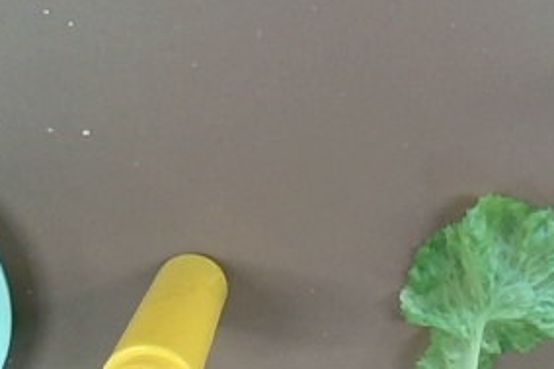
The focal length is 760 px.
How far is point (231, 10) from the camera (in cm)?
45.6
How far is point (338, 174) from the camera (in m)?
0.481
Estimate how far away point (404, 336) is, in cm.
50.9
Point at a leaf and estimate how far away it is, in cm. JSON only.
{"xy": [496, 305], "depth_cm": 48.1}
